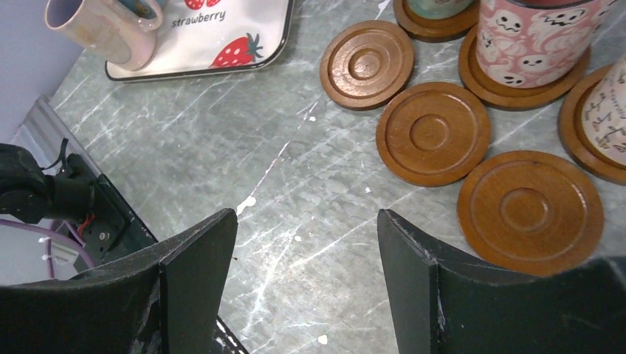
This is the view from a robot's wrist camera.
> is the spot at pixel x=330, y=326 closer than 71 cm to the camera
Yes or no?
yes
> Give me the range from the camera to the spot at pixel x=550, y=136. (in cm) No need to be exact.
About 29 cm.
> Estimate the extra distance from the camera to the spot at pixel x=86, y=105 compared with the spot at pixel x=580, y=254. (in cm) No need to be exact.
About 32 cm.
